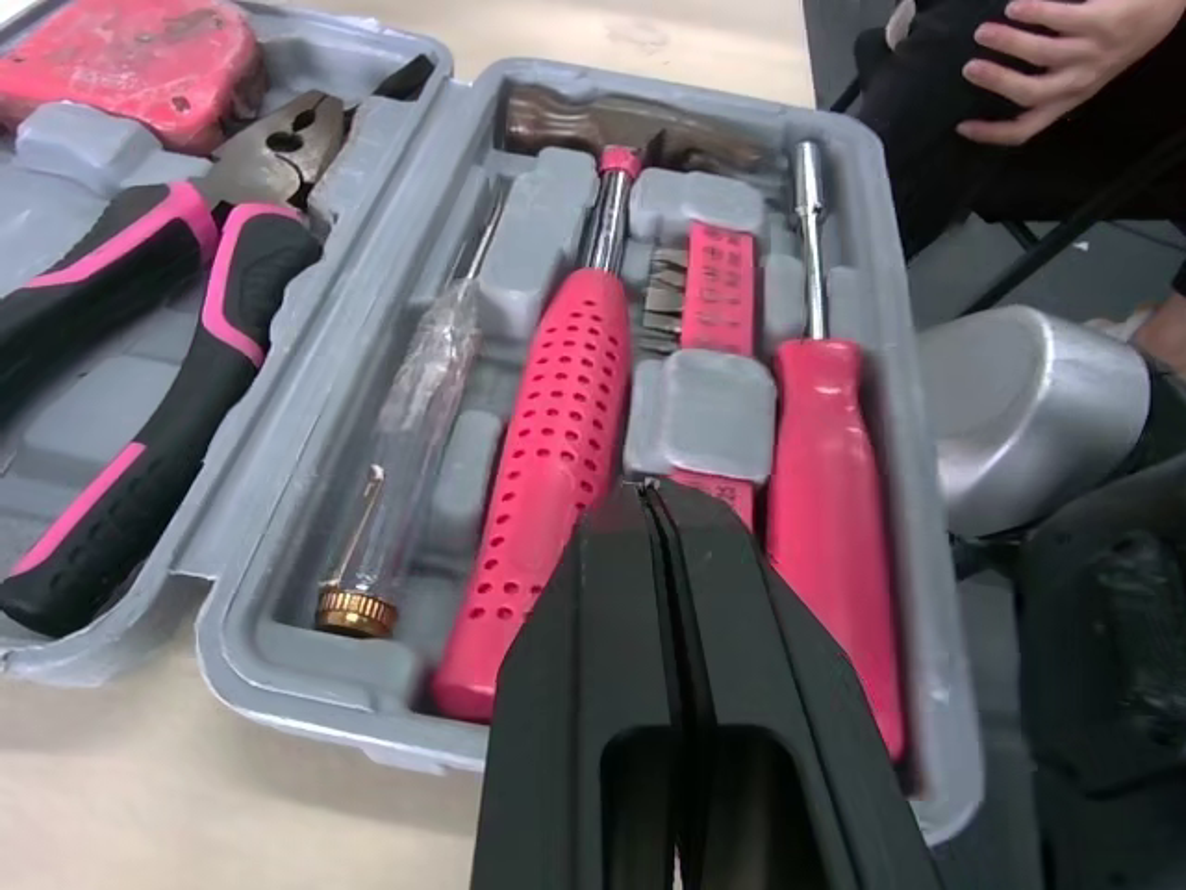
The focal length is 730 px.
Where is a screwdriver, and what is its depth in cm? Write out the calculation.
Location: (825, 483)
Edge pixels: (773, 460), (873, 448)
Apparent span = sqrt((873 - 773)**2 + (460 - 448)**2) = 101 px
Physical span ~ 2.0 cm
Depth = focal length * physical span / apparent span = 730 * 2.0 / 101 = 14.5 cm
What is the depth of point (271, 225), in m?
0.16
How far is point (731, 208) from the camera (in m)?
0.19
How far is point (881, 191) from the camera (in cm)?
20.2
